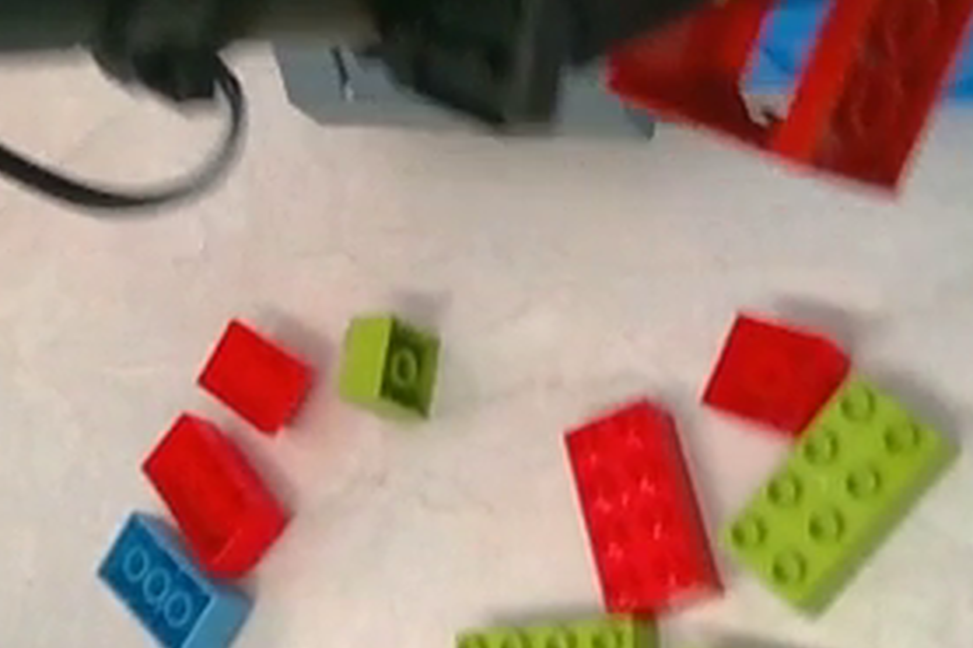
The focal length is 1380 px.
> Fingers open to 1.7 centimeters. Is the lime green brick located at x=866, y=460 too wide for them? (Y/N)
Y.
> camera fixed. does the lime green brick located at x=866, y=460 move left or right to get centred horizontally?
Left.
